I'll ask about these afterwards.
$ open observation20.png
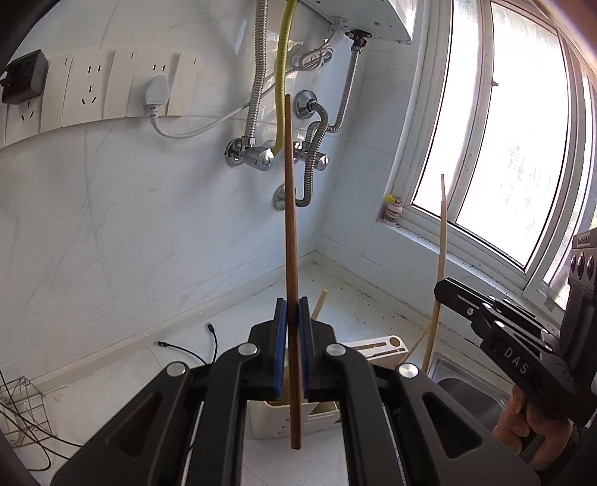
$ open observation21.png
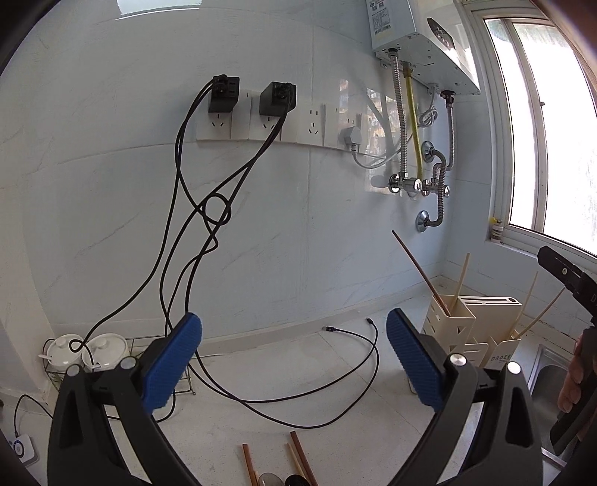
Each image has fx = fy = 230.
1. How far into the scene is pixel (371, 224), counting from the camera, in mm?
511
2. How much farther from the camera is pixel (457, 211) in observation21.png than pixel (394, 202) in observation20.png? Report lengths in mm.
92
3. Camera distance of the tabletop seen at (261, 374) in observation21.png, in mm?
381
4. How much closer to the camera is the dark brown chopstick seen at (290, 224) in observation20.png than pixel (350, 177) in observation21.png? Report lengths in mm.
318
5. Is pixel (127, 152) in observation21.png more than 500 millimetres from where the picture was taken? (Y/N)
N
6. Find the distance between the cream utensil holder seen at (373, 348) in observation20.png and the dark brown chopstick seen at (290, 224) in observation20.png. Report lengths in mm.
237
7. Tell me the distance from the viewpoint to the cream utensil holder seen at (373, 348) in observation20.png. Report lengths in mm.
281
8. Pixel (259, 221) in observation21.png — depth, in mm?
397
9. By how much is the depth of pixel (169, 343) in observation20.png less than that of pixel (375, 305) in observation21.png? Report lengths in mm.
206
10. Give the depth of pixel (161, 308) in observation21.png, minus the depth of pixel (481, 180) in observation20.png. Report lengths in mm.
-122
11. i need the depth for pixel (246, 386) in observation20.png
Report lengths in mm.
63
